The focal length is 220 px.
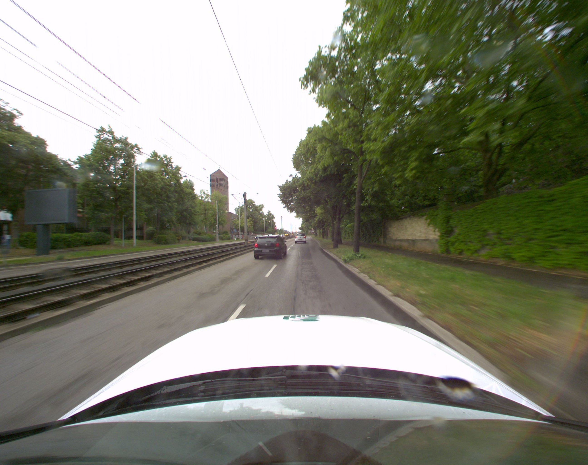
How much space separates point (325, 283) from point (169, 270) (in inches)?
255

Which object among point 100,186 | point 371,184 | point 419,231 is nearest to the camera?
point 371,184

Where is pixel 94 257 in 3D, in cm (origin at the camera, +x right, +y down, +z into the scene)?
(-1784, 225, 1929)

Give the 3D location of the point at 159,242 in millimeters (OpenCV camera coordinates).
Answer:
(-22424, 1738, 35604)

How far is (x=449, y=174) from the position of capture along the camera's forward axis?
555 inches

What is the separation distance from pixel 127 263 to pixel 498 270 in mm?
17569

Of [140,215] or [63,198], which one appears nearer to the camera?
[63,198]

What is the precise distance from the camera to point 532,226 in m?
7.21

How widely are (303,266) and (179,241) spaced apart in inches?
1529

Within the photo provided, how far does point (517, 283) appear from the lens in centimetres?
544

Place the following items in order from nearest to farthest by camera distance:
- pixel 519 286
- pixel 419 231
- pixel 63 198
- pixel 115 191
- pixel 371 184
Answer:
pixel 519 286, pixel 371 184, pixel 419 231, pixel 63 198, pixel 115 191

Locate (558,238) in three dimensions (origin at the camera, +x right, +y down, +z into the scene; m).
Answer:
(7.76, 0.20, 6.57)

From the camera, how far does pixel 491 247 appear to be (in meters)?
8.93

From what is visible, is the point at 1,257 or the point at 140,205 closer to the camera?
the point at 1,257

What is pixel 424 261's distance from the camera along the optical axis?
9022 mm

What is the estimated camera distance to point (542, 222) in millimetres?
6920

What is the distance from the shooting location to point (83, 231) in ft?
108

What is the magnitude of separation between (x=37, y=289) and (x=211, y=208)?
2026 inches

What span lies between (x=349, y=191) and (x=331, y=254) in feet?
16.4

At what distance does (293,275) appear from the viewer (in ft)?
26.2

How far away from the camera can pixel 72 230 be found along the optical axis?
103 feet

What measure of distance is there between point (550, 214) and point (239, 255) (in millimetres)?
14691
